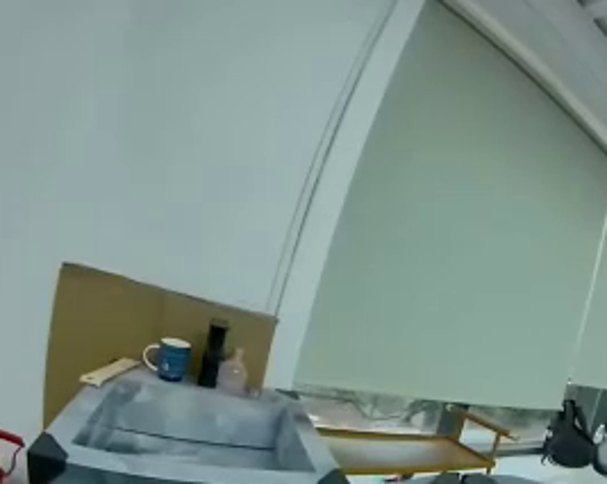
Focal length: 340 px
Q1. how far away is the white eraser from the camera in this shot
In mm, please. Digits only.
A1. not in this picture

